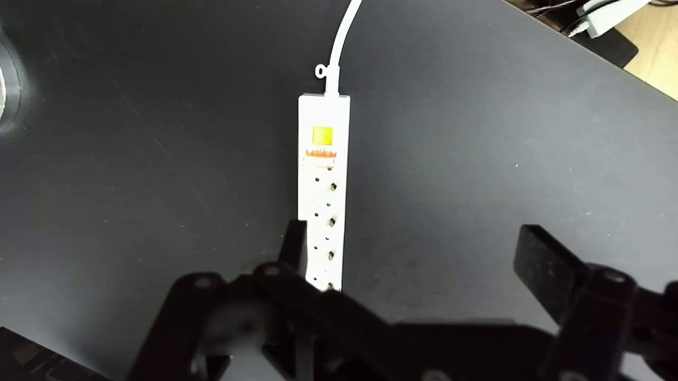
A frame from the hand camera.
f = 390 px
Find the distance between the spot at pixel (x=240, y=246) and the camera. I need it in cm. Format: JSON
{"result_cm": 50}

Quick one: depth of the orange switch located at (x=322, y=135)? I need it in cm. Format: JSON
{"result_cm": 40}

Compute the norm of the vector from the orange switch located at (x=322, y=135) to the spot at pixel (x=240, y=246). I need it in cm. Format: JSON
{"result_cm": 19}

